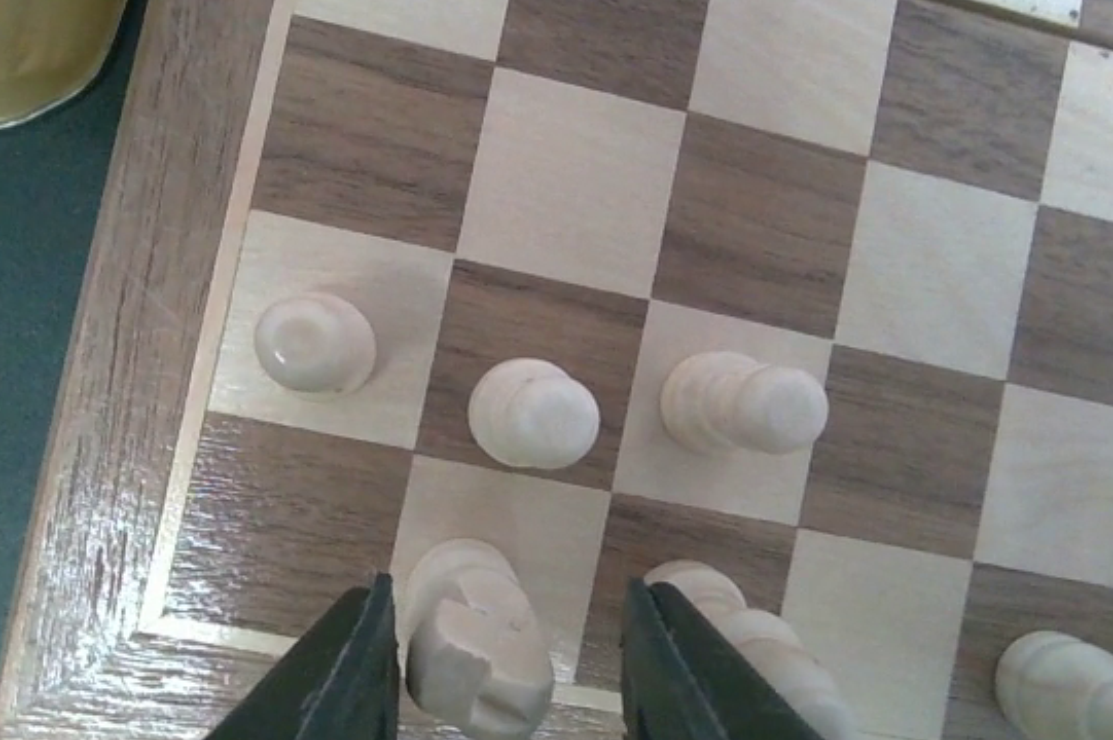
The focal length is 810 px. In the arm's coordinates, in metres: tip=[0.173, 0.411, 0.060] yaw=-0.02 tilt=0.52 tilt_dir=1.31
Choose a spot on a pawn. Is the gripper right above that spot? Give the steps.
Pawn: pixel (723, 399)
Spot straight below the gripper: (510, 629)
Offset right in the image ≈ 0.030 m
Offset up in the image ≈ 0.028 m
Image right, in the arm's axes = (cos(yaw), sin(yaw)) = (cos(-0.02), sin(-0.02)) = (1.000, -0.020)
Image up, in the arm's axes = (-sin(yaw), cos(yaw)) = (0.020, 1.000)
Move = offset right × image right + offset up × image up = 0.030 × (1.000, -0.020) + 0.028 × (0.020, 1.000) = (0.031, 0.027) m
Goal = tip + move = (0.173, 0.411) + (0.031, 0.027) = (0.204, 0.438) m
Length of the move = √(0.031² + 0.027²) = 0.041 m
Lined up (within 0.02 m)? 0.041 ≥ 0.02, so no
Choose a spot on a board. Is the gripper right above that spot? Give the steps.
Board: pixel (607, 142)
Spot straight below the gripper: (510, 629)
Offset right in the image ≈ 0.019 m
Offset up in the image ≈ 0.066 m
Image right, in the arm's axes = (cos(yaw), sin(yaw)) = (cos(-0.02), sin(-0.02)) = (1.000, -0.020)
Image up, in the arm's axes = (-sin(yaw), cos(yaw)) = (0.020, 1.000)
Move = offset right × image right + offset up × image up = 0.019 × (1.000, -0.020) + 0.066 × (0.020, 1.000) = (0.020, 0.066) m
Goal = tip + move = (0.173, 0.411) + (0.020, 0.066) = (0.193, 0.477) m
Length of the move = √(0.020² + 0.066²) = 0.069 m
Lined up (within 0.02 m)? 0.069 ≥ 0.02, so no
